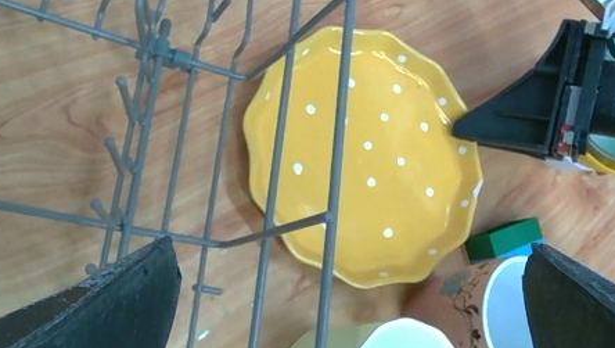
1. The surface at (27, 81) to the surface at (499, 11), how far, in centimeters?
44.2 centimeters or so.
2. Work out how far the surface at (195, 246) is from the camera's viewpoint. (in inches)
It's roughly 15.6 inches from the lens.
